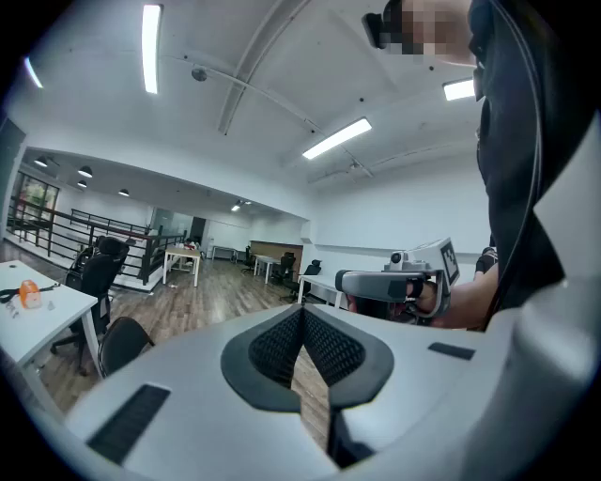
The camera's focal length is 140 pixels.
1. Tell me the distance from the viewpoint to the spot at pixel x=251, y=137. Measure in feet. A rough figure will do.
8
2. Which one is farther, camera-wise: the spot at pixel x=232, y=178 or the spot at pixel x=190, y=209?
spot at pixel x=190, y=209
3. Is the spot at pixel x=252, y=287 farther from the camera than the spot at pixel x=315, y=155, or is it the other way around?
spot at pixel x=252, y=287
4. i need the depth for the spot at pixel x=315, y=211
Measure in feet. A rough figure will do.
13
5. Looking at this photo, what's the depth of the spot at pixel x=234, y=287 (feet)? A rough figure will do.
11
